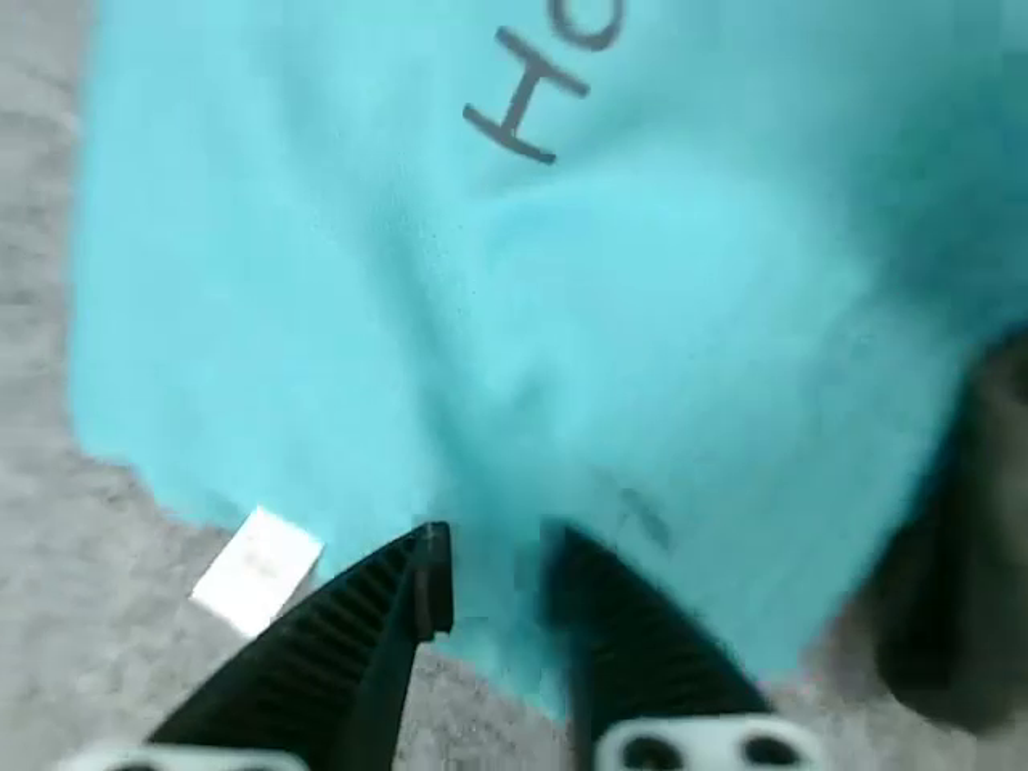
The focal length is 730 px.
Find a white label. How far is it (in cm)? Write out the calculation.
Location: (259, 566)
Opposite edges: (224, 548), (290, 597)
Size in pixels = √((290 - 224)² + (597 - 548)²) = 82 px
Actual size ≈ 1.7 cm
Distance from the camera = focal length · actual size / size in pixels = 730 · 1.7 / 82 = 15.1 cm
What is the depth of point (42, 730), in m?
0.163
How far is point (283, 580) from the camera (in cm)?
15.0
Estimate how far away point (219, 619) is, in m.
0.153
